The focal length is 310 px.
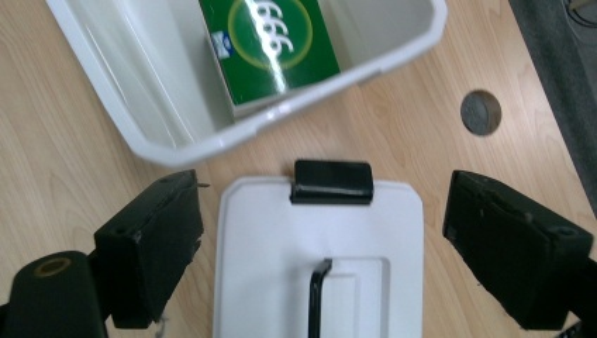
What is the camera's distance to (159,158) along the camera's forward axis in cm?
13.1

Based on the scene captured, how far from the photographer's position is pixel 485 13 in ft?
1.053

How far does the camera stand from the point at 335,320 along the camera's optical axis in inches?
10.02

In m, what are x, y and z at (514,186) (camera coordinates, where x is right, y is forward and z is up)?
(0.230, 0.321, -0.018)

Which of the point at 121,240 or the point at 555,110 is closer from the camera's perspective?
the point at 121,240

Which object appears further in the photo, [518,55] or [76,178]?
[518,55]

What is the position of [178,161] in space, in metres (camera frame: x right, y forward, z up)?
(-0.052, 0.132, 0.004)

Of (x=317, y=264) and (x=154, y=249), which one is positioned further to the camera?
(x=317, y=264)

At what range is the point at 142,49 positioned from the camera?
25.6cm

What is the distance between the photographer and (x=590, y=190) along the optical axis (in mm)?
1082

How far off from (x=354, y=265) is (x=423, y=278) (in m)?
0.065

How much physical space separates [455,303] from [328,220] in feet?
0.553

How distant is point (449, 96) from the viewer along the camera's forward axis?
0.310 meters

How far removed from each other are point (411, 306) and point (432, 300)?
0.155 feet

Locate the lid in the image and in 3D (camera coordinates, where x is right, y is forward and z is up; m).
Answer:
(317,254), at (0.017, 0.250, -0.069)

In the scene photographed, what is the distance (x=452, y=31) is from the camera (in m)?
0.313

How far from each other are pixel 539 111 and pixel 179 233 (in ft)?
1.297

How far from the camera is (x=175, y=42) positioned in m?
0.261
